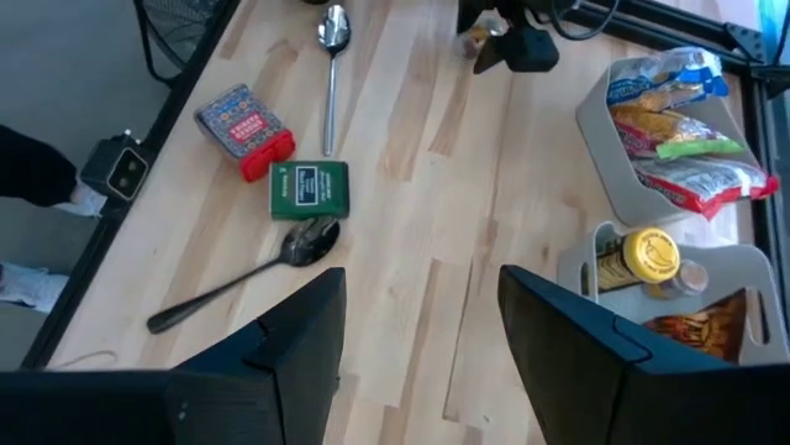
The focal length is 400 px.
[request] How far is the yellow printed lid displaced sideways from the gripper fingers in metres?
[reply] right: 0.220
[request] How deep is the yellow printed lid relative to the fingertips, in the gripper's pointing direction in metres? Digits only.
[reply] 0.228
